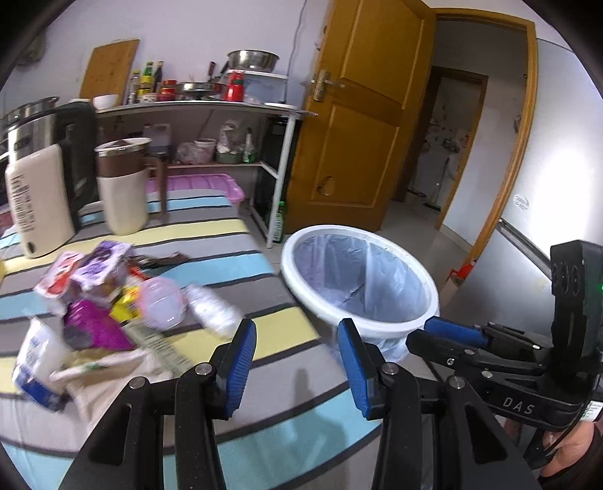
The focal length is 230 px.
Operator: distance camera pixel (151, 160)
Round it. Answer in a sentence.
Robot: The camera is 24 centimetres from pixel (151, 160).
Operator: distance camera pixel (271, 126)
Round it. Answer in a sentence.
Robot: The camera is 117 centimetres from pixel (271, 126).
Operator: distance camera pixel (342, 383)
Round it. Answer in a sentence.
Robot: The camera is 18 centimetres from pixel (342, 383).
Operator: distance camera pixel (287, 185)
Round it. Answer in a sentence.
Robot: The camera is 124 centimetres from pixel (287, 185).
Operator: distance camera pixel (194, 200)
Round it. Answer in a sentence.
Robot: The camera is 41 centimetres from pixel (194, 200).
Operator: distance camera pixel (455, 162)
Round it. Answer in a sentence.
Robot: The camera is 278 centimetres from pixel (455, 162).
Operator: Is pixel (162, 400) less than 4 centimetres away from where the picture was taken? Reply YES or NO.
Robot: NO
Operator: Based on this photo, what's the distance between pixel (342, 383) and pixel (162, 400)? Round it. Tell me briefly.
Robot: Roughly 16 centimetres.
